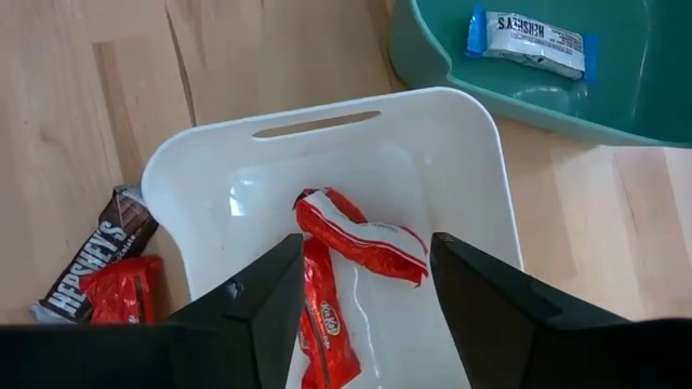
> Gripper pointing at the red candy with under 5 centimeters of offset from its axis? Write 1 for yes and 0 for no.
0
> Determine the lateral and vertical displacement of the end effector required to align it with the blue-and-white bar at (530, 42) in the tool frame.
It's 10.1 centimeters right and 6.6 centimeters up in the gripper's frame.
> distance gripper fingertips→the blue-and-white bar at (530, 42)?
The gap is 17.8 centimeters.
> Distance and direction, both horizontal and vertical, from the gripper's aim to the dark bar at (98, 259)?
About 14.0 centimeters left and 4.3 centimeters down.
